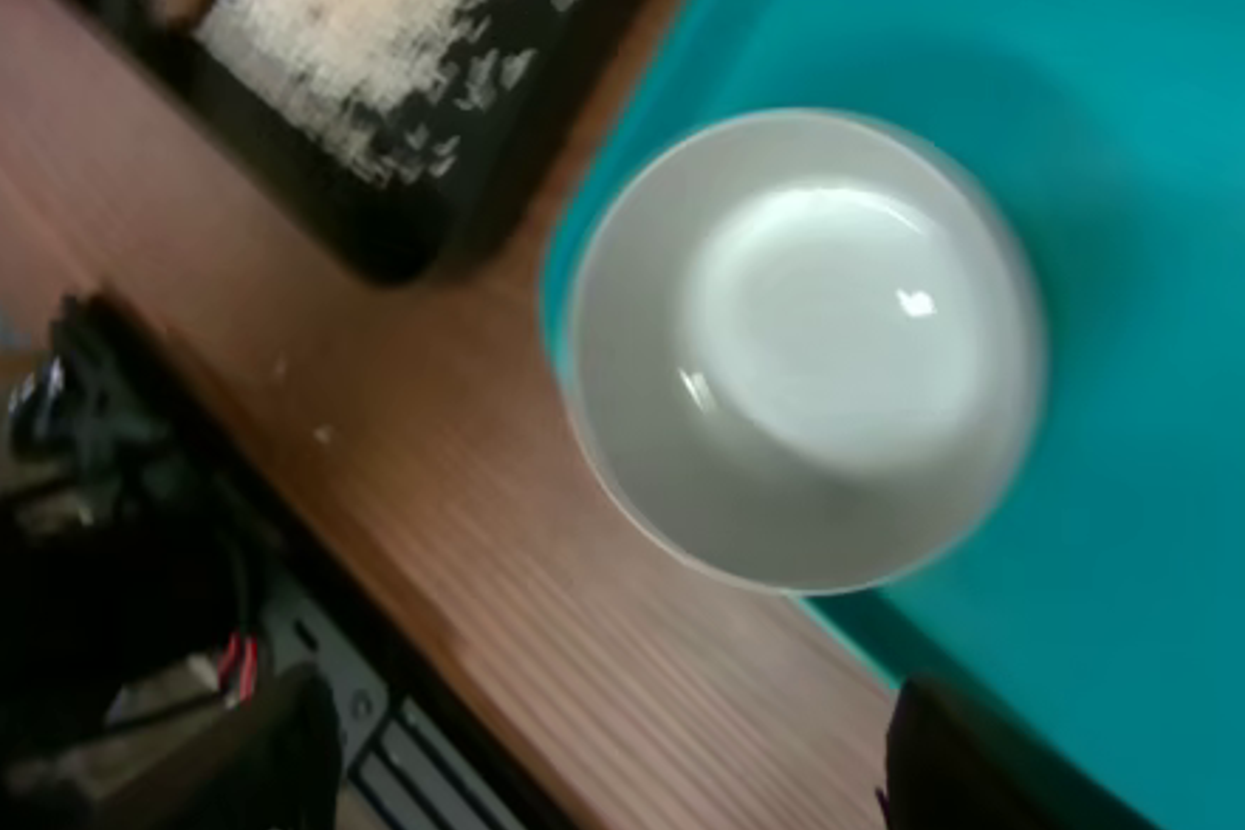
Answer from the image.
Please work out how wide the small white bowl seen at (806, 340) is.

Approx. 12 centimetres.

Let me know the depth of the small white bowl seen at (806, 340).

Approx. 27 centimetres.

